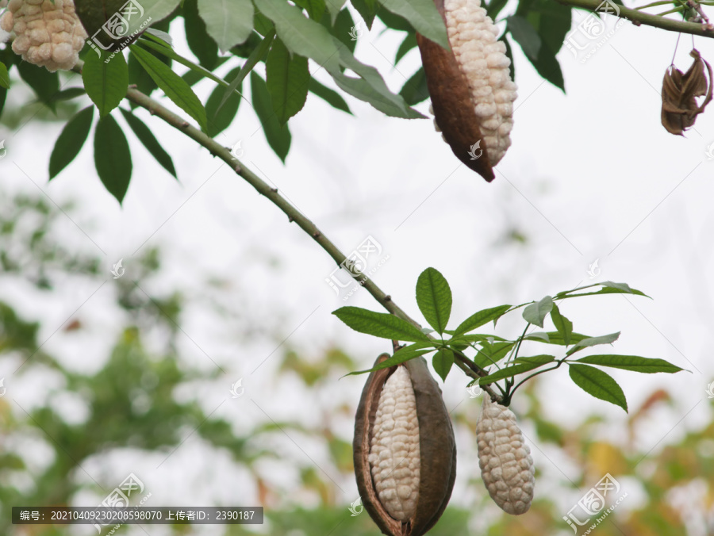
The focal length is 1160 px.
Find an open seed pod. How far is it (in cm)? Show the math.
Pixel: (504, 459)
Edge pixels: (485, 394), (519, 514)
Size in the image = √((519 - 485)² + (514 - 394)²) = 125 px
Actual size ≈ 10.6 cm
Depth = focal length · actual size / size in the image = 1160 · 10.6 / 125 = 98.4 cm
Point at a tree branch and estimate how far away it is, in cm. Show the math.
Pixel: (288, 210)
Edge pixels: (129, 86), (500, 397)
Size in the image = √((500 - 129)² + (397 - 86)²) = 484 px
Actual size ≈ 46.4 cm
Depth = focal length · actual size / size in the image = 1160 · 46.4 / 484 = 111.2 cm
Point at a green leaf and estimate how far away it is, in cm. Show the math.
Pixel: (631, 363)
Edge pixels: (576, 359), (683, 369)
Size in the image = √((683 - 576)² + (369 - 359)²) = 107 px
Actual size ≈ 9.0 cm
Depth = focal length · actual size / size in the image = 1160 · 9.0 / 107 = 97.6 cm
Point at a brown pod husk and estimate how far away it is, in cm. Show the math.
Pixel: (453, 105)
Edge pixels: (420, 34), (488, 181)
Size in the image = √((488 - 420)² + (181 - 34)²) = 162 px
Actual size ≈ 12.6 cm
Depth = focal length · actual size / size in the image = 1160 · 12.6 / 162 = 90.2 cm
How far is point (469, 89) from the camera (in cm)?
89.2
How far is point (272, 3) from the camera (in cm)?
84.5
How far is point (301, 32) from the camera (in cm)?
83.4
